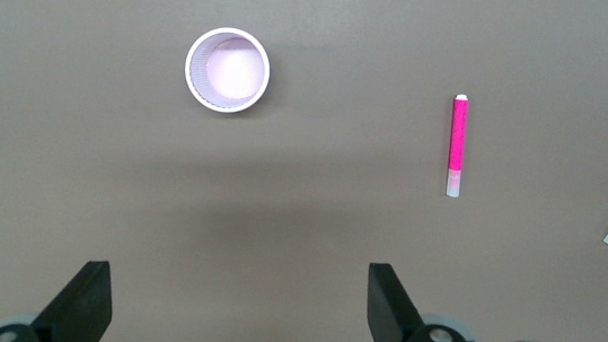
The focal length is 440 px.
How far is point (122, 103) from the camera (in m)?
0.559
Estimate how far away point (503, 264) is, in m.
0.571
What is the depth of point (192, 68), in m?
0.472
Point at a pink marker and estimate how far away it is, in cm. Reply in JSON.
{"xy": [461, 102], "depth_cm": 53.9}
